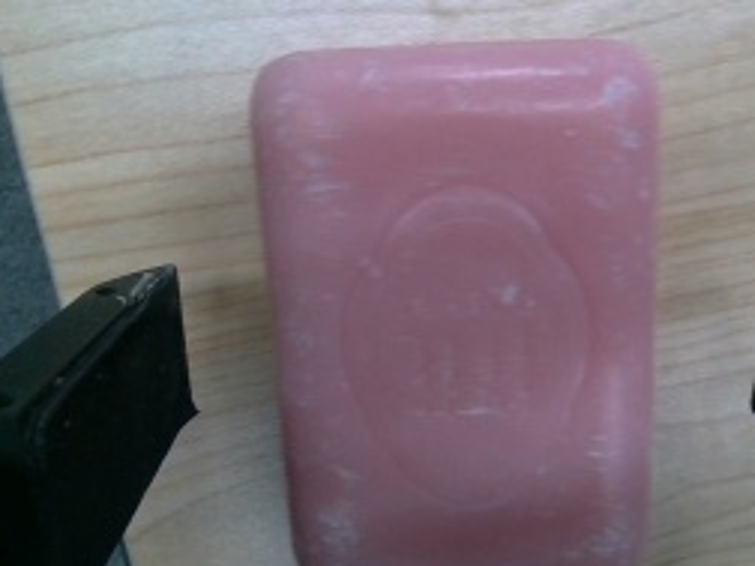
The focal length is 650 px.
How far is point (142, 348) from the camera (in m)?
0.079
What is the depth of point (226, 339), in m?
0.113
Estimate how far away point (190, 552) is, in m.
0.122
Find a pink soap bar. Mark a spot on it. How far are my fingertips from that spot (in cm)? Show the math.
Where the fingertips would meet: at (462, 299), depth ~ 11.2 cm
Pink soap bar: at (453, 157), depth ~ 7.8 cm
Forward = object depth - fingertip depth = 7.8 - 11.2 = -3.4 cm
Right of the fingertips ~ -0.4 cm
Down from the fingertips ~ -1.8 cm
Distance = sqrt(forward**2 + right**2 + down**2) = sqrt((-3.4)**2 + (-0.4)**2 + (-1.8)**2) = 3.9 cm
